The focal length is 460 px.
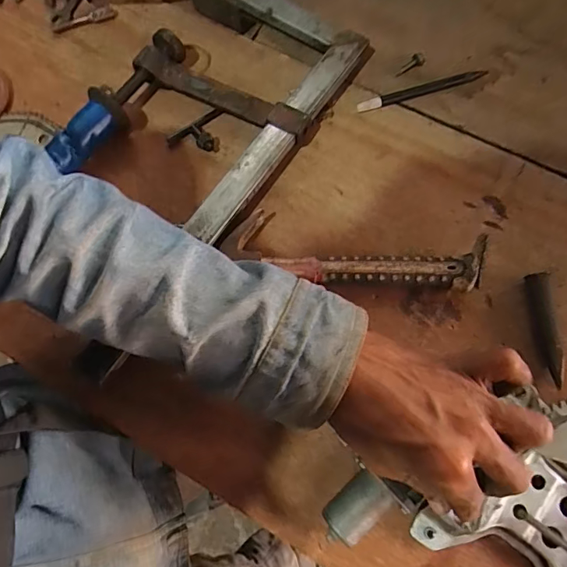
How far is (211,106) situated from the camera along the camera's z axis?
43.5 centimetres

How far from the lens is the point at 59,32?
0.491m

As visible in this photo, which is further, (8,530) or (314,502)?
(314,502)

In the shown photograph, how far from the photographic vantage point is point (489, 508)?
0.307m

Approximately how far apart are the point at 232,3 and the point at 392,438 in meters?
0.449

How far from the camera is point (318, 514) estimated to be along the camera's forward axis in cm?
33.3

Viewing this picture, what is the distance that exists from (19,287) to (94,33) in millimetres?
356

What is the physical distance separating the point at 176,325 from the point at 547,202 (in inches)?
13.66

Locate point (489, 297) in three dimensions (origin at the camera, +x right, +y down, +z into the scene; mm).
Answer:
(173, 12, 383)

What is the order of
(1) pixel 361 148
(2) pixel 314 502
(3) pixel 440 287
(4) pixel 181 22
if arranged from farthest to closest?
(4) pixel 181 22 → (1) pixel 361 148 → (3) pixel 440 287 → (2) pixel 314 502

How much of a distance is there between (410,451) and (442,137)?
310 millimetres

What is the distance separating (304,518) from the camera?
33.3 cm

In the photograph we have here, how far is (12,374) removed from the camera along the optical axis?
35.8 cm

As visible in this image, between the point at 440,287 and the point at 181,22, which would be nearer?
the point at 440,287

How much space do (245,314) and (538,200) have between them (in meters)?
0.306

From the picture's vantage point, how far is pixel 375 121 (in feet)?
1.453

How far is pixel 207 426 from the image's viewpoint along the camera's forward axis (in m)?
0.351

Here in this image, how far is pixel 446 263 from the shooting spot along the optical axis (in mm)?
371

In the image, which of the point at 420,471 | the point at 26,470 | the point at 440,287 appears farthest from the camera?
the point at 440,287

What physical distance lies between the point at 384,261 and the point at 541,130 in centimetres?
21.3

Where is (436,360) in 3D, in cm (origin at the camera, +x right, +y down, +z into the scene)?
(9.5, 4.8, 28.2)

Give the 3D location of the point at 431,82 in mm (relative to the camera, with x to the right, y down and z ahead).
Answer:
(147, -198, 450)
